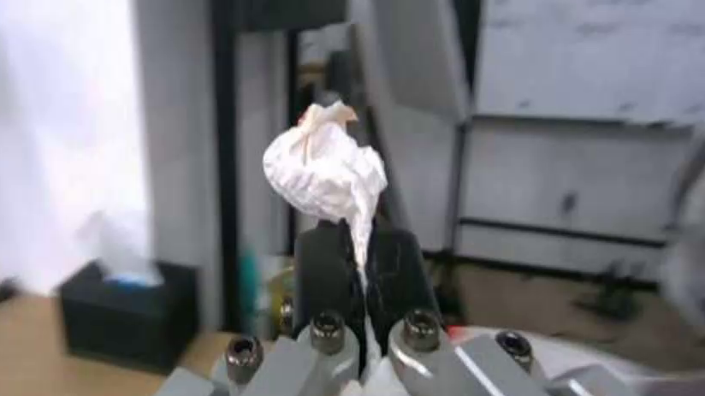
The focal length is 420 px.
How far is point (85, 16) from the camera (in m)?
0.676
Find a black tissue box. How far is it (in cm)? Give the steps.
Position in the image: (134, 326)
Opposite edges: (62, 317), (198, 317)
Apparent span = 198 - 62 = 136 px
Actual span ≈ 21.7 cm
Depth = focal length · actual span / apparent span = 420 · 21.7 / 136 = 67.0 cm
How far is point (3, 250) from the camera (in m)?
0.870
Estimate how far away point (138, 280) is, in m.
0.682
